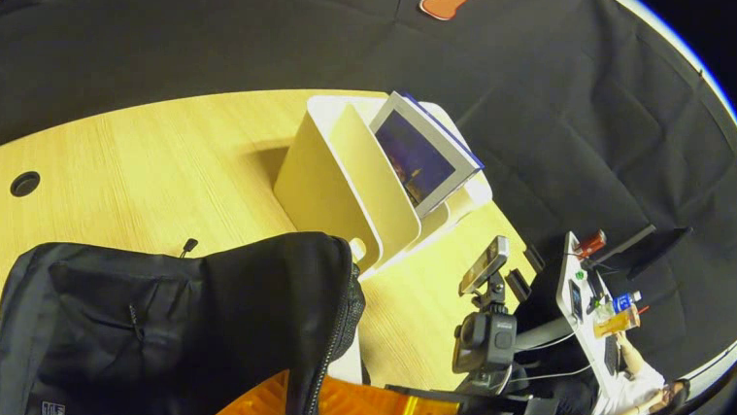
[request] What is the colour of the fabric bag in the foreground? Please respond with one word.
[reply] Black
[request] distance camera point x=71, y=188
[reply] Around 30.4cm.
[request] How far away from the viewer does the table @ x=136, y=163 sit?
[reply] 38.9cm.
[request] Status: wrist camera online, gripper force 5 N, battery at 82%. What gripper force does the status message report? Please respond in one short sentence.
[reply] The reported gripper force is 5 N.
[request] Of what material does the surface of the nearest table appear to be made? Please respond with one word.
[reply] Wood
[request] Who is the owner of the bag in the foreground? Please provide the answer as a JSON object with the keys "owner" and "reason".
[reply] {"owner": null, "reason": "The owner of the bag cannot be determined from the photo."}
[request] How far off is point x=287, y=180 from the table @ x=136, y=163?
[reply] They're about 25.1cm apart.
[request] I need the actual distance from the cream shelf @ x=350, y=183 to point x=75, y=314, not the on-screen one.
[reply] 34.5cm or so.
